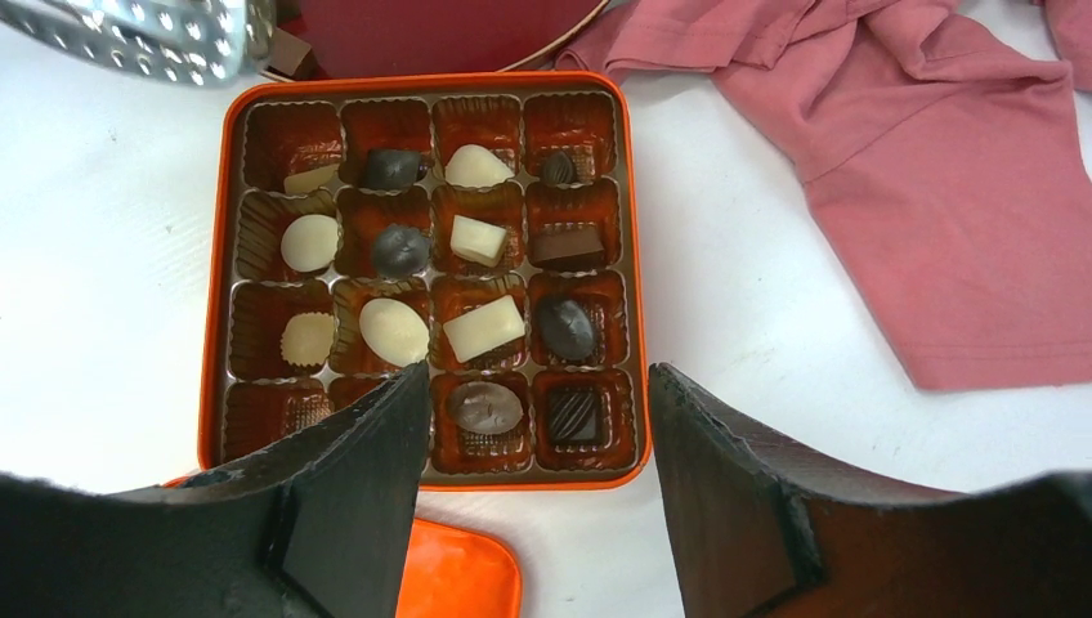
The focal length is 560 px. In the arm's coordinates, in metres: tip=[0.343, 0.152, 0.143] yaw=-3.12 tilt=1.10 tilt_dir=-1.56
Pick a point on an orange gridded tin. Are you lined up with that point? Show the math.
Orange gridded tin: pixel (305, 125)
Spot straight below the gripper: (533, 396)
Error right in the image ≈ -0.112 m
Error up in the image ≈ 0.129 m
Image right, in the arm's axes = (cos(yaw), sin(yaw)) = (cos(-3.12), sin(-3.12)) = (-1.000, -0.022)
Image up, in the arm's axes = (-sin(yaw), cos(yaw)) = (0.022, -1.000)
Move = error right · image right + error up · image up = -0.112 · (-1.000, -0.022) + 0.129 · (0.022, -1.000) = (0.115, -0.127) m
Goal = tip + move = (0.343, 0.152) + (0.115, -0.127) = (0.458, 0.025) m
Length of the move = √(0.115² + (-0.127)²) = 0.171 m
Lined up (within 0.02 m)? 0.171 ≥ 0.02, so no
